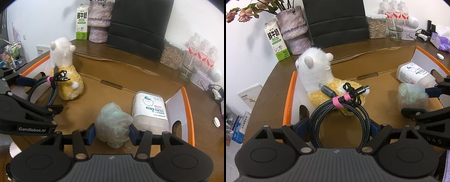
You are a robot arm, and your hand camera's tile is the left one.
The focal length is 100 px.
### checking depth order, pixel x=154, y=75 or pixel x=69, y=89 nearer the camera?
Pixel x=69, y=89

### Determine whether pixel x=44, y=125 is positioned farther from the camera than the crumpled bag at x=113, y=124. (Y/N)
N

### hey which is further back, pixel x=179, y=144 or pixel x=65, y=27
Pixel x=65, y=27

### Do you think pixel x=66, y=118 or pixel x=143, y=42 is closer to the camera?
Pixel x=66, y=118

